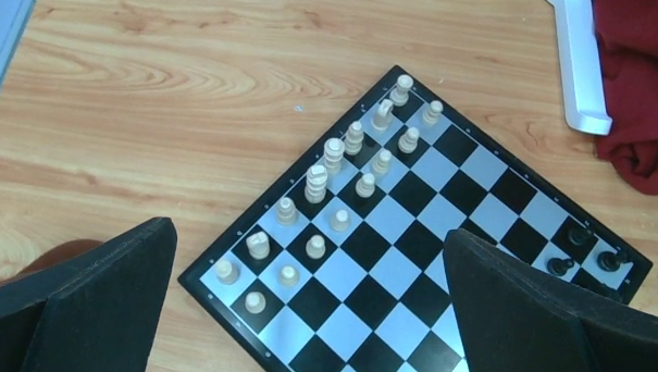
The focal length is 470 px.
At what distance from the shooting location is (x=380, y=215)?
0.399m

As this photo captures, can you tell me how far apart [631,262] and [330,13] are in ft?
1.183

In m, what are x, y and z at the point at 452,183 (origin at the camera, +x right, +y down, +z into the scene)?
(0.108, -0.003, 0.415)

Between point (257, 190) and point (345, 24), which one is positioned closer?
point (257, 190)

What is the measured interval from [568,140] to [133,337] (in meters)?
0.447

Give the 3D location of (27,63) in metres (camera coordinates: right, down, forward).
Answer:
(-0.294, -0.119, 0.439)

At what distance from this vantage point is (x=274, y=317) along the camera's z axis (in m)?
0.366

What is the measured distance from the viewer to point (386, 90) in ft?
1.443

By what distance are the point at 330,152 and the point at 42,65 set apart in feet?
0.991

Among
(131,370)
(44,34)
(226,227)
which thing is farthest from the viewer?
(44,34)

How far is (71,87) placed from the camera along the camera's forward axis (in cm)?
43.4

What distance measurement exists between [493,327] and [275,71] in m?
0.387

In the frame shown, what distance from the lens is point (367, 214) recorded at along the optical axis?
1.307 feet

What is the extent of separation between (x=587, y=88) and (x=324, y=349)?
0.345 m

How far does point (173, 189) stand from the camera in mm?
410

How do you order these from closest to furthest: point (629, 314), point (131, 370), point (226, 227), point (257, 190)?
point (629, 314) → point (131, 370) → point (226, 227) → point (257, 190)

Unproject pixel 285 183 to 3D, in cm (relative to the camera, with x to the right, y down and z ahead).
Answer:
(-3.8, -0.2, 40.3)

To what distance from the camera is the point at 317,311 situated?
370 mm

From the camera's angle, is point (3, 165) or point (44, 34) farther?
point (44, 34)

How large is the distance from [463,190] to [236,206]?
198 millimetres

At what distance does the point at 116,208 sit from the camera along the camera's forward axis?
40.0 centimetres

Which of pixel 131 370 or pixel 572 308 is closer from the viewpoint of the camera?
pixel 572 308

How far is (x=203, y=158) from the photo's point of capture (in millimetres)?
421
